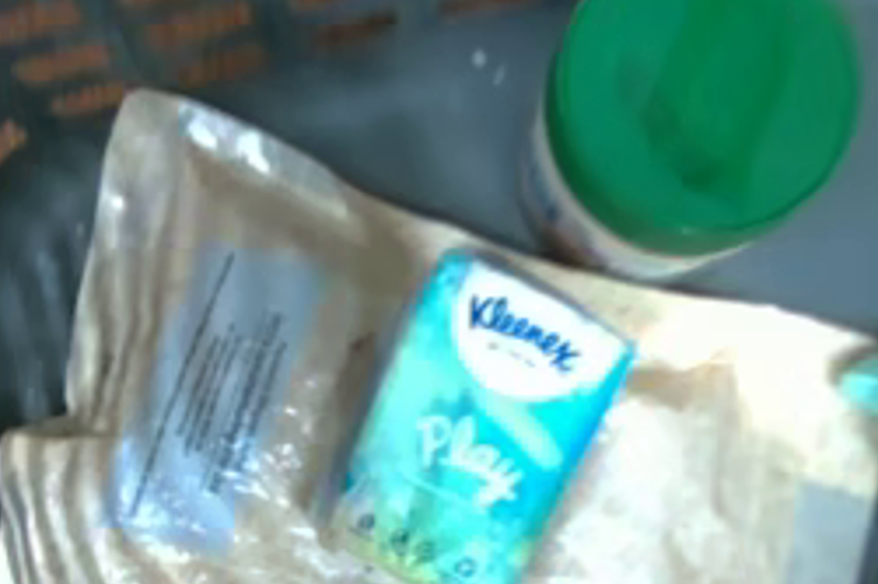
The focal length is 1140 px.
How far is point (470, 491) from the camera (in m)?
0.260
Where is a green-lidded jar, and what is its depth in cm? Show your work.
Position in the image: (704, 92)
Opposite edges: (553, 63), (839, 158)
Apparent size = √((839 - 553)² + (158 - 63)²) = 301 px
True size ≈ 6.4 cm
Depth = focal length × true size / apparent size = 1140 × 6.4 / 301 = 24.2 cm
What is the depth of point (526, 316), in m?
0.262
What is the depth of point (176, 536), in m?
0.277
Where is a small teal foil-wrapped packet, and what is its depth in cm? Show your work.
Position in the image: (508, 365)
Opposite edges: (401, 575), (545, 288)
Apparent size = √((545 - 401)² + (575 - 288)²) = 321 px
True size ≈ 7.4 cm
Depth = focal length × true size / apparent size = 1140 × 7.4 / 321 = 26.3 cm
